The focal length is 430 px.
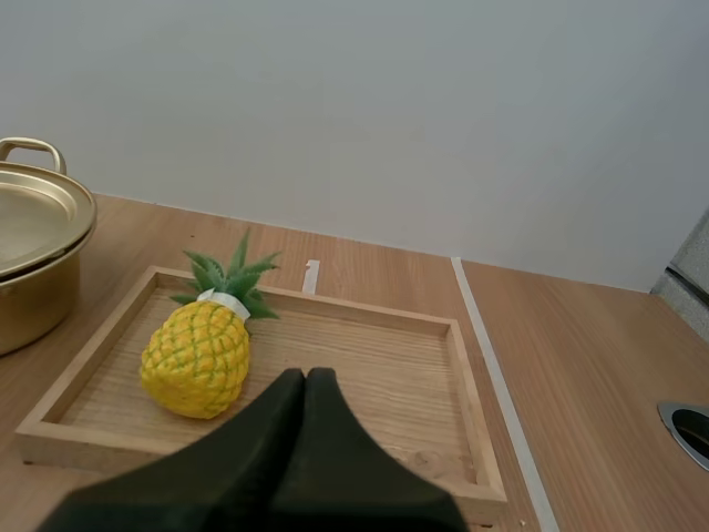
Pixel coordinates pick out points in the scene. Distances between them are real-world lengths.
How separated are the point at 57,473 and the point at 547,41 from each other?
19.06 inches

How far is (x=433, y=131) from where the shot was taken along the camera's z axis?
432 mm

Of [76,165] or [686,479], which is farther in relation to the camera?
[76,165]

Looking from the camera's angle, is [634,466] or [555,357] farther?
[555,357]

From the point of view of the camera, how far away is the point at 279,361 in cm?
30.8

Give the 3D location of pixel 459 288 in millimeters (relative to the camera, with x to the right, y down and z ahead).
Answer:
(108, 19, 456)

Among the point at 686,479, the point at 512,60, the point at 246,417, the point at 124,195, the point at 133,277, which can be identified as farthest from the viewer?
the point at 124,195

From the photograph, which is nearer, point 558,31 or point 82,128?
point 558,31

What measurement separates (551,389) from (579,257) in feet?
0.72

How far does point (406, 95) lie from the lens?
41.3 cm

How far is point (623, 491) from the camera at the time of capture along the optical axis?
11.13 inches

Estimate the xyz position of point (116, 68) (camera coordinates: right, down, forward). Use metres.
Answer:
(-0.229, -0.193, 0.404)

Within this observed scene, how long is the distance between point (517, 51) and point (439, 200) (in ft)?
0.52

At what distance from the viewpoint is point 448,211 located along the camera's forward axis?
1.574 feet

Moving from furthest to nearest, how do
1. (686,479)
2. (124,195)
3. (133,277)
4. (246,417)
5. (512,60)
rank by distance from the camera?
(124,195)
(512,60)
(133,277)
(686,479)
(246,417)

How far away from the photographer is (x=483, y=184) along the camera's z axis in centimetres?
46.2

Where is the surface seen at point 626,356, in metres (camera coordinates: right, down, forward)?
(0.260, 0.083, 0.412)

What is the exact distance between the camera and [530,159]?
0.45 metres

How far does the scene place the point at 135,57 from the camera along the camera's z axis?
39.9cm

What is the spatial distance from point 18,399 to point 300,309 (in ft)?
0.63

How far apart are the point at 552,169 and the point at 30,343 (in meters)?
0.48

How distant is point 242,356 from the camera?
0.824 feet

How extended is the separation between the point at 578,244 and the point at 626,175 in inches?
3.49
